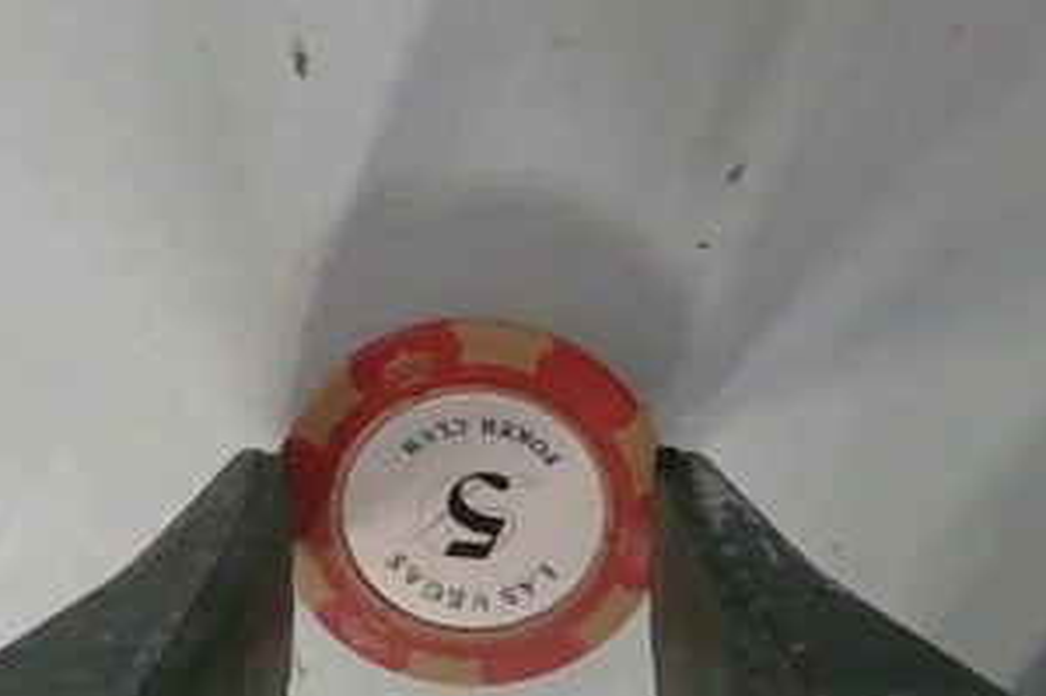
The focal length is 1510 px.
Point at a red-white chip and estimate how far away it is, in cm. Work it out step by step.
Pixel: (474, 435)
Edges: (458, 684), (477, 324)
Apparent size = √((477 - 458)² + (684 - 324)²) = 361 px
Real size ≈ 3.9 cm
Distance from the camera = focal length · real size / apparent size = 1510 · 3.9 / 361 = 16.3 cm
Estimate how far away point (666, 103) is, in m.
0.146
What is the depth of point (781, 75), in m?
0.145
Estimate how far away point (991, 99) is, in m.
0.146
